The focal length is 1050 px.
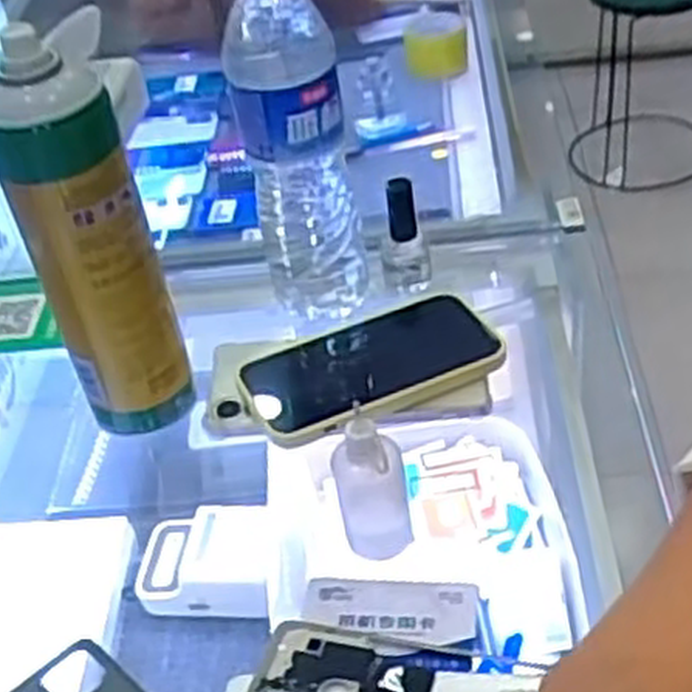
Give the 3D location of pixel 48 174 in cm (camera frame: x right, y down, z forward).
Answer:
(-14.2, -8.1, 51.6)

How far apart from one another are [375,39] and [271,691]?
128.7 cm

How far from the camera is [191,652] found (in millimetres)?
816

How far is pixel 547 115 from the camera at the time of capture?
261.2 centimetres

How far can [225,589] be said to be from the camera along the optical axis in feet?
2.64

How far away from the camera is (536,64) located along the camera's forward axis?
2691mm

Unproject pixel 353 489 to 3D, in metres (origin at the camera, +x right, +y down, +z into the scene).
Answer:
(0.004, 0.072, 0.515)

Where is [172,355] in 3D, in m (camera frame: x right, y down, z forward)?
(-0.100, 0.006, 0.609)

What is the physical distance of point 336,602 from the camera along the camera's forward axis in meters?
0.51

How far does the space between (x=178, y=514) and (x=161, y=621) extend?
0.383 ft

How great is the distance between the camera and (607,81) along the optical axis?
8.679 ft

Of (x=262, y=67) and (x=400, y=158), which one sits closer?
(x=262, y=67)

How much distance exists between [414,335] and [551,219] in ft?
0.48

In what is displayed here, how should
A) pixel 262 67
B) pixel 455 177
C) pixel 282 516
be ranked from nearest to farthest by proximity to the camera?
pixel 262 67
pixel 282 516
pixel 455 177

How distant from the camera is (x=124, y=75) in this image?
2.956ft

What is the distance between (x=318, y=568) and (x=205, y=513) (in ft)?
0.34

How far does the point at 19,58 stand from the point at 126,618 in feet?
1.63

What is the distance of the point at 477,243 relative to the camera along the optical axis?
730 millimetres

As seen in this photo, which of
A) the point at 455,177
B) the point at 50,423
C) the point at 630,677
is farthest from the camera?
the point at 455,177

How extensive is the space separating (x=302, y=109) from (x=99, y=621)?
1.562 feet

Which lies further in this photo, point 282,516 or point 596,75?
point 596,75

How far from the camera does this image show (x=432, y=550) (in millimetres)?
750

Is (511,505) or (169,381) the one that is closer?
(169,381)
